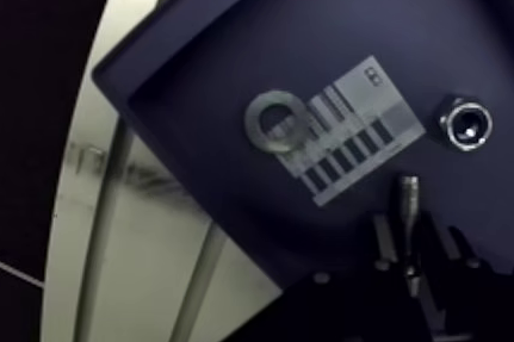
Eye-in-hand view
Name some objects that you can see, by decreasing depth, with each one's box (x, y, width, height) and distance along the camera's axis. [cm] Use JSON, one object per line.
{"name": "metal washer", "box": [244, 91, 65, 63], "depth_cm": 16.5}
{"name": "metal nut", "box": [440, 99, 54, 54], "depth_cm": 16.3}

